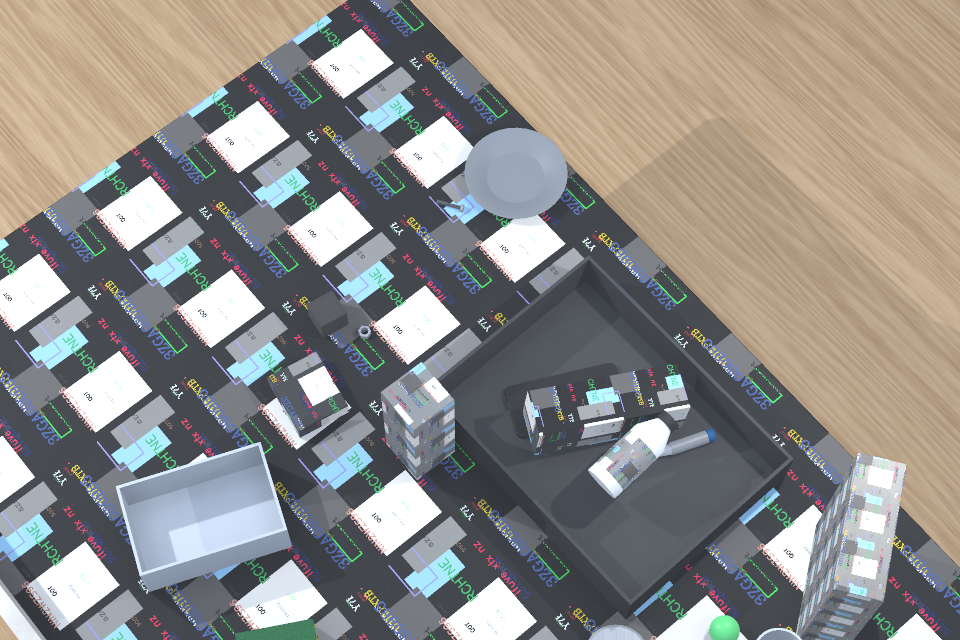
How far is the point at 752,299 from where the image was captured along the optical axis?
3345mm

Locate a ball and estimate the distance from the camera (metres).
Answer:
[724,628], 2.419 metres

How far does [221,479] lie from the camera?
253.3 cm

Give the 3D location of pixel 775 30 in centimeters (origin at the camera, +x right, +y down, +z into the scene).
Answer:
(56.7, -55.5, 357.2)

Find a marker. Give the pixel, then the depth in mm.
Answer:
(689, 442), 2542 mm

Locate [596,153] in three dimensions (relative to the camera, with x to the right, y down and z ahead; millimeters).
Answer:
(216, -309, 3461)

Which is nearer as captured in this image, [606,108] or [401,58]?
[401,58]

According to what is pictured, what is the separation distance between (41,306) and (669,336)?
2.905 ft

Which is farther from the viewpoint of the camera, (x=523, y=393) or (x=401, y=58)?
(x=401, y=58)

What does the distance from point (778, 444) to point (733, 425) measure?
3.67 inches

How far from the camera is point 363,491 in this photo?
2531mm

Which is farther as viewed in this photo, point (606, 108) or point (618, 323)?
point (606, 108)

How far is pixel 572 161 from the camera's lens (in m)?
3.454

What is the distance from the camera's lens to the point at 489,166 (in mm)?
2728

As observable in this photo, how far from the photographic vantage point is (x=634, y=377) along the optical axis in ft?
8.248

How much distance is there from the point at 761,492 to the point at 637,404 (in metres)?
0.203

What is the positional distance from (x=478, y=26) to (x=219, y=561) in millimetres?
1461

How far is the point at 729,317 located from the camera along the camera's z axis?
10.926 feet

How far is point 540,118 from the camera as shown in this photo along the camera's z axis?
3490 mm
